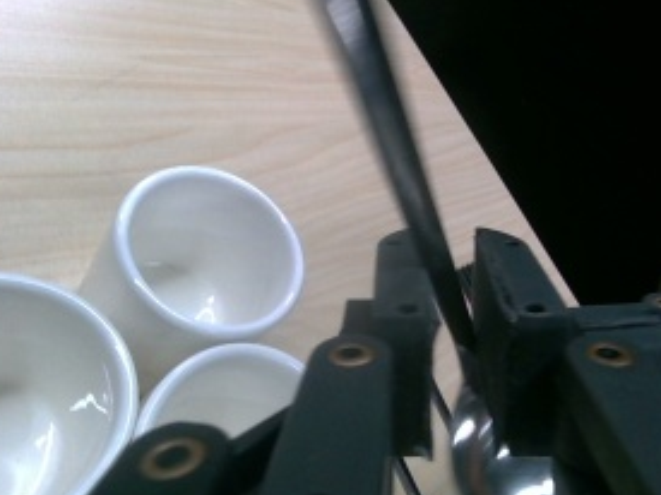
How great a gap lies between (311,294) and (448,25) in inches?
18.13

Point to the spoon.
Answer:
(380,133)

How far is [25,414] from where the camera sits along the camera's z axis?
18.7cm

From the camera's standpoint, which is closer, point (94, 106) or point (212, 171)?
point (212, 171)

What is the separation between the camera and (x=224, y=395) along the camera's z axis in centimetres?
17.1

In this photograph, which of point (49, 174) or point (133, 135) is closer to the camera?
point (49, 174)

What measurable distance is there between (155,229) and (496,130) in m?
0.52

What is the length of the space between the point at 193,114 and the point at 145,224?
5.14 inches

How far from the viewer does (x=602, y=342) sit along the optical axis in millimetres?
70

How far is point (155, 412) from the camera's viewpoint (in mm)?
142

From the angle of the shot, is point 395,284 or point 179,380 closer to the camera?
point 395,284

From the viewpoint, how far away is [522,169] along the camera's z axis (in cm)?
61.2

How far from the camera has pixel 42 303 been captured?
14.4 cm

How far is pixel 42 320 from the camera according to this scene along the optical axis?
5.81 inches

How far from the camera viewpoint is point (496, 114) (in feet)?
1.99

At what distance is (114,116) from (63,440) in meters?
0.15

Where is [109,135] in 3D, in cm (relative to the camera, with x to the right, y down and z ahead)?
(-10.3, -5.3, 25.9)

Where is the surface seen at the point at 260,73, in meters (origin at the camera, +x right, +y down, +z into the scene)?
(-0.044, -0.113, 0.345)
